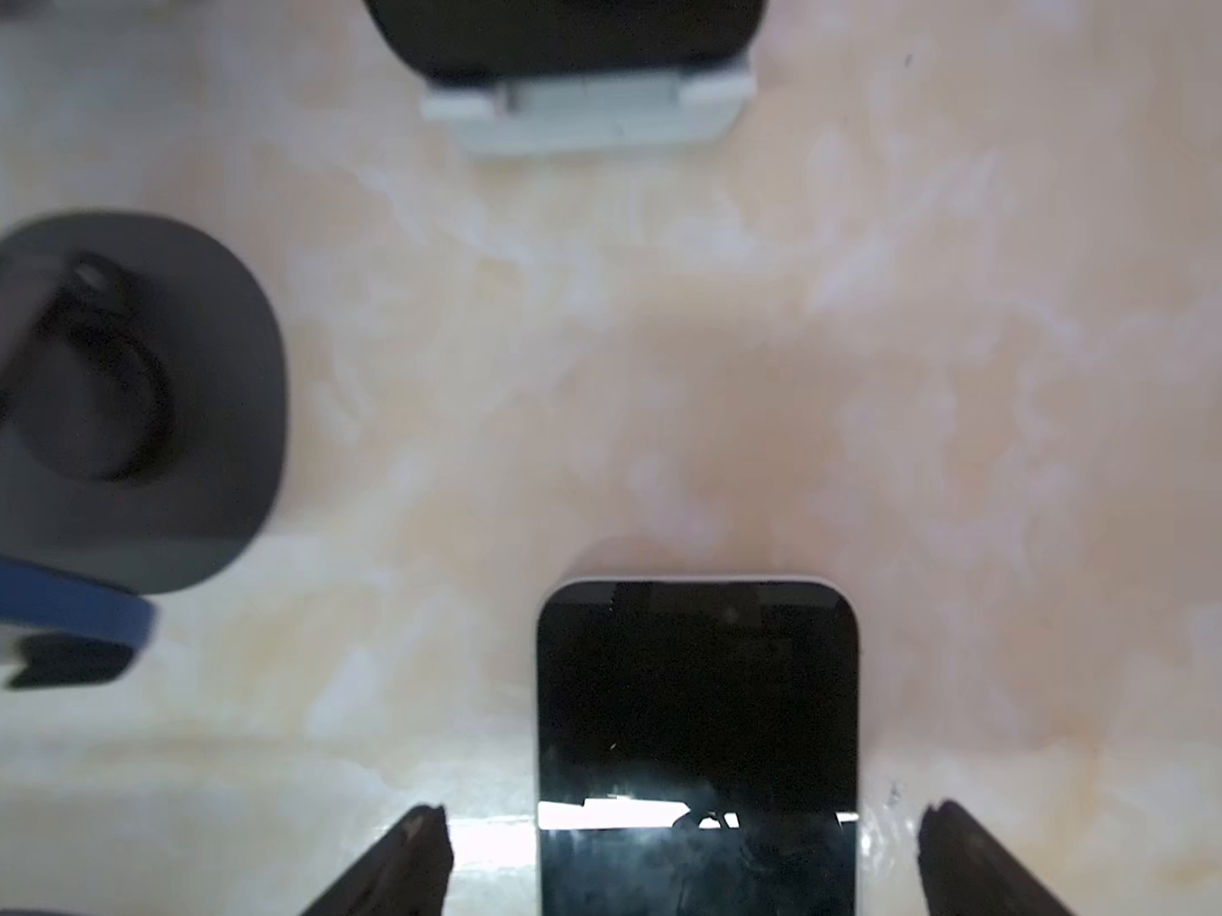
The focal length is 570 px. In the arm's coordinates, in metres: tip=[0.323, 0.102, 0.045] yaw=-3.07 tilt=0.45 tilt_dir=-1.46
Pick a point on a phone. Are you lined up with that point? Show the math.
Phone: at (698, 681)
Going straight down, the gripper lands at: (684, 762)
Error right in the picture ≈ 0.003 m
Error up in the picture ≈ 0.017 m
Picture right, in the arm's axes = (cos(yaw), sin(yaw)) = (cos(-3.07), sin(-3.07)) = (-0.997, -0.072)
Picture up, in the arm's axes = (-sin(yaw), cos(yaw)) = (0.072, -0.997)
Move = error right * picture right + error up * picture up = 0.003 * (-0.997, -0.072) + 0.017 * (0.072, -0.997) = (-0.002, -0.017) m
New position = tip + move = (0.323, 0.102) + (-0.002, -0.017) = (0.321, 0.085) m
Length of the move = sqrt((-0.002)^2 + (-0.017)^2) = 0.017 m
Lined up (within 0.02 m)? 0.017 < 0.02, so yes
